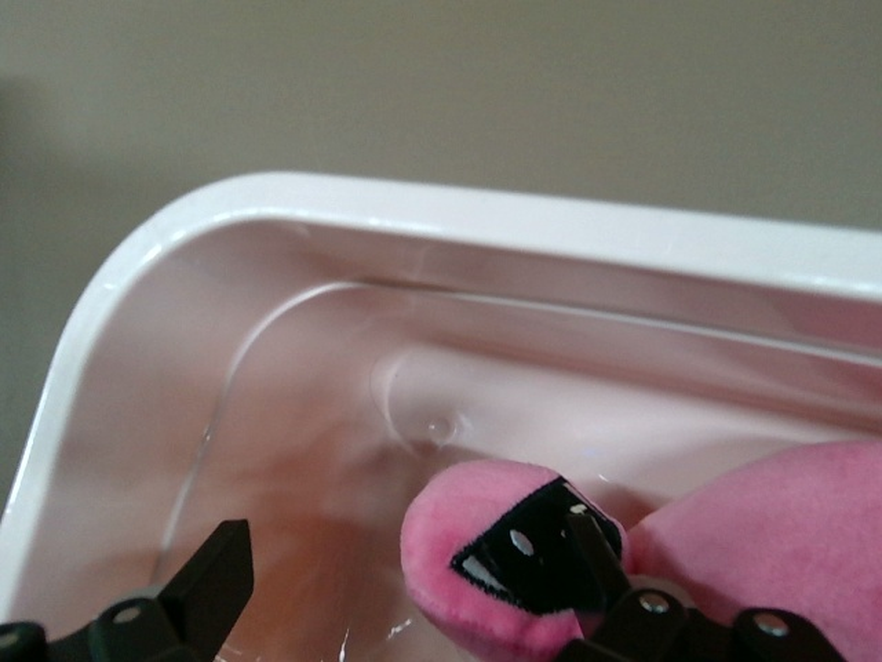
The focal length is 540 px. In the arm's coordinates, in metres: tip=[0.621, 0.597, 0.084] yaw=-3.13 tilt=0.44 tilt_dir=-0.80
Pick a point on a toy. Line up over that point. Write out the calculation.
Toy: pixel (750, 538)
Going straight down, the gripper lands at: (409, 527)
Error right in the picture ≈ 0.097 m
Error up in the picture ≈ -0.002 m
Picture right, in the arm's axes = (cos(yaw), sin(yaw)) = (cos(-3.13), sin(-3.13)) = (-1.000, -0.012)
Picture up, in the arm's axes = (-sin(yaw), cos(yaw)) = (0.012, -1.000)
Move = error right × picture right + error up × picture up = 0.097 × (-1.000, -0.012) + (-0.002) × (0.012, -1.000) = (-0.097, 0.001) m
Goal = tip + move = (0.621, 0.597) + (-0.097, 0.001) = (0.524, 0.598) m
Length of the move = √((-0.097)² + 0.001²) = 0.097 m
Lined up before the move (within 0.02 m)? 0.097 ≥ 0.02, so no
